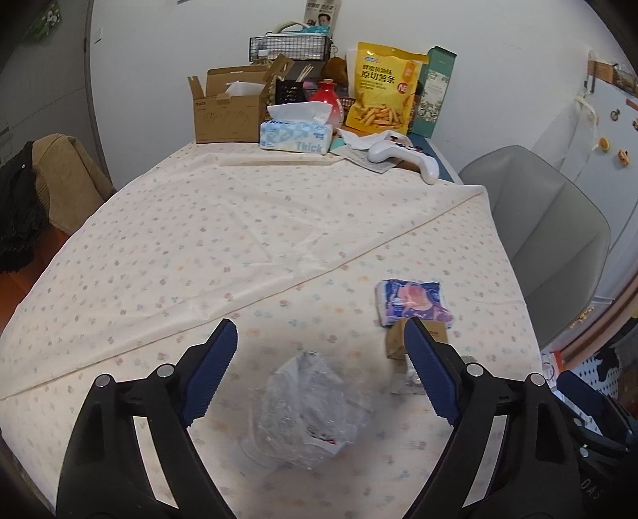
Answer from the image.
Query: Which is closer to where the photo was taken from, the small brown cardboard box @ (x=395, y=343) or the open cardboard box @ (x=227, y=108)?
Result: the small brown cardboard box
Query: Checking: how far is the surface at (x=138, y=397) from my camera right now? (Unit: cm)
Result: around 5.6 centimeters
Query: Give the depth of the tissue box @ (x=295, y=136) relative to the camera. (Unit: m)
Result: around 0.427 meters
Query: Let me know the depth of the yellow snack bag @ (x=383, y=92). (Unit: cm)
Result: around 55.5 centimeters
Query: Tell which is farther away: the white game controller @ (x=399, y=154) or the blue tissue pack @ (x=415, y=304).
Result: the white game controller
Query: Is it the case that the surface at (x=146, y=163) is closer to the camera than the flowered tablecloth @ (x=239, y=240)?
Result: no
